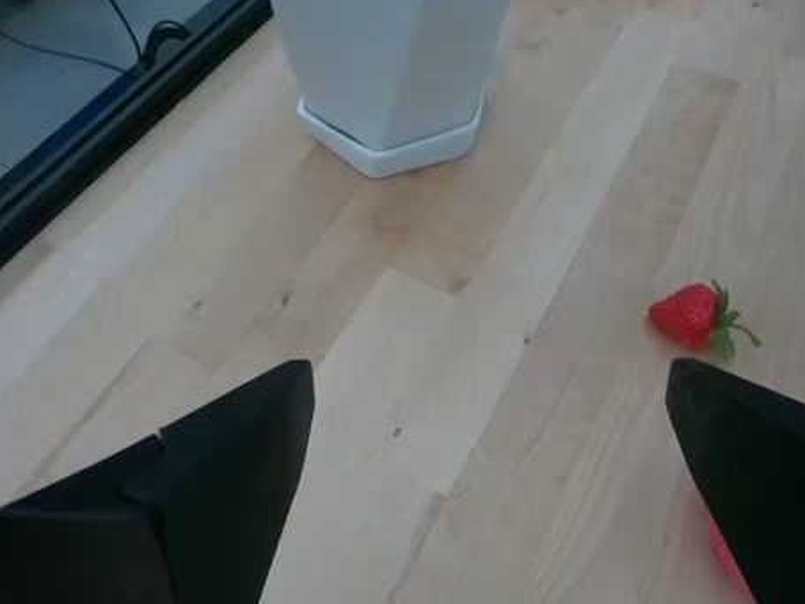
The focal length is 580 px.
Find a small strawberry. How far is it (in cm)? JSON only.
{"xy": [693, 318], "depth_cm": 29.7}
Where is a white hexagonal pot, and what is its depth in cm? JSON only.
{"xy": [390, 38], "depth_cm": 27.8}
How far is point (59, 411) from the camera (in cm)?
30.1
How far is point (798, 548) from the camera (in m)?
0.07
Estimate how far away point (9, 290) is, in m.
0.34
